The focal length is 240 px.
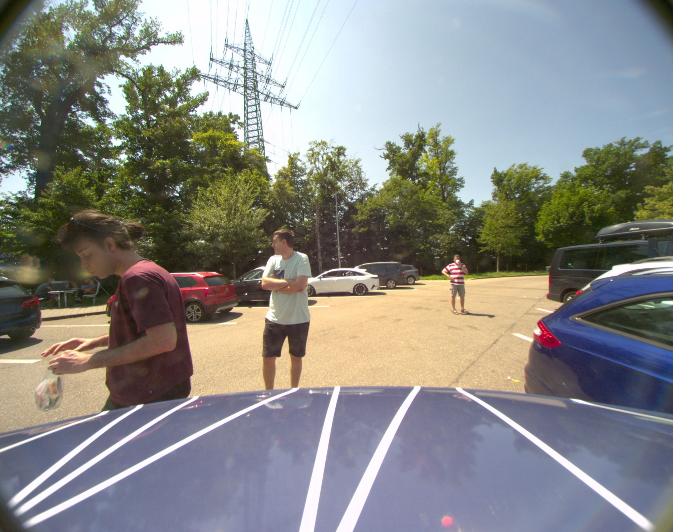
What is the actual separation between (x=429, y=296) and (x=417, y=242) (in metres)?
15.6

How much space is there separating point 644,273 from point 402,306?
21.4 feet

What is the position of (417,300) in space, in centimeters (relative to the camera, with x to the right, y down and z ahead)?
(358, 142, 1061)

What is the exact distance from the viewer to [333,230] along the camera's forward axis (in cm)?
2912

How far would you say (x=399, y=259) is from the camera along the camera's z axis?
30.4m

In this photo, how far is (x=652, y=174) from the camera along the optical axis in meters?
43.6

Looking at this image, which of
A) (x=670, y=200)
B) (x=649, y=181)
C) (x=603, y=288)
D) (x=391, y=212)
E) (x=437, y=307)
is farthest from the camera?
(x=649, y=181)

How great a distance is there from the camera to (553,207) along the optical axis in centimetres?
2594

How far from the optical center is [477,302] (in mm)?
9539

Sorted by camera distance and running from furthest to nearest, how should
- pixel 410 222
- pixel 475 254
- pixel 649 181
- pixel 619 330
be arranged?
pixel 649 181 > pixel 475 254 > pixel 410 222 > pixel 619 330

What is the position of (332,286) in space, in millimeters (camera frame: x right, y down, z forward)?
(-261, 909, 12001)

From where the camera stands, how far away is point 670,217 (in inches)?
542

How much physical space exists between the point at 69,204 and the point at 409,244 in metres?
25.6

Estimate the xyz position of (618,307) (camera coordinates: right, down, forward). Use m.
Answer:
(1.80, 0.25, 1.52)

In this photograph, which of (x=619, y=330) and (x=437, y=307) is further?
(x=437, y=307)

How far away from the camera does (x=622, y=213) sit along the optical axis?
43825mm

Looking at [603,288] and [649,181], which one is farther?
[649,181]

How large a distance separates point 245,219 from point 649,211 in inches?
1081

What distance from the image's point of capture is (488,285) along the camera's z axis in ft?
51.9

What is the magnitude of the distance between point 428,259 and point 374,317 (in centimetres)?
2642

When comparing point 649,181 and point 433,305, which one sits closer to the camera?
point 433,305

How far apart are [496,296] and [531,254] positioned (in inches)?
1295

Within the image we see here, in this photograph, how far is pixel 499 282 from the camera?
18230 millimetres
